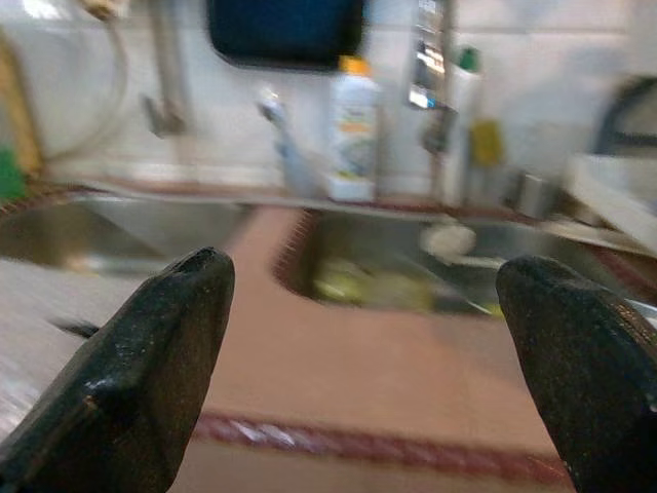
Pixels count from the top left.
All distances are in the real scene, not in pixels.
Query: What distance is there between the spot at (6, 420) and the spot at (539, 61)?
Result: The real-world distance between the spot at (6, 420) and the spot at (539, 61) is approximately 77.1 centimetres.
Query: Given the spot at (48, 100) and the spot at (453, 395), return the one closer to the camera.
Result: Between the spot at (48, 100) and the spot at (453, 395), the one that comes first in depth is the spot at (453, 395).
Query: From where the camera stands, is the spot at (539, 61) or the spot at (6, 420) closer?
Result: Measured from the camera, the closer of the spot at (539, 61) and the spot at (6, 420) is the spot at (6, 420).
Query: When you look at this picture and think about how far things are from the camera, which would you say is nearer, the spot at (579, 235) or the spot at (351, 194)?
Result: Weighing the spot at (579, 235) against the spot at (351, 194) for camera distance, the nearer is the spot at (579, 235).
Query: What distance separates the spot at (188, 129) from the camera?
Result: The spot at (188, 129) lies at roughly 77.4 centimetres from the camera.
